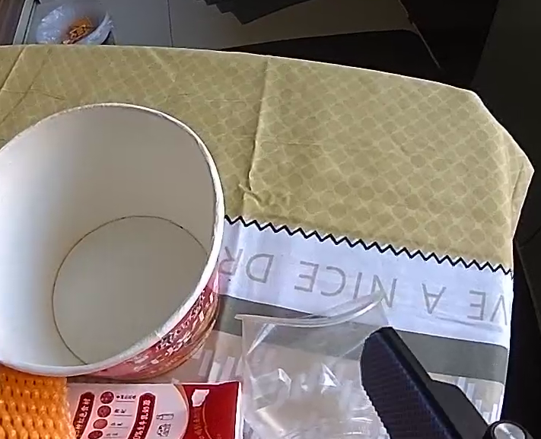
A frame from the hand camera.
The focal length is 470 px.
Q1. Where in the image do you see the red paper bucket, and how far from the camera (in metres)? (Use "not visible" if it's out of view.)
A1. <92, 242>, 0.29 metres

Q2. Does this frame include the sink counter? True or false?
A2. false

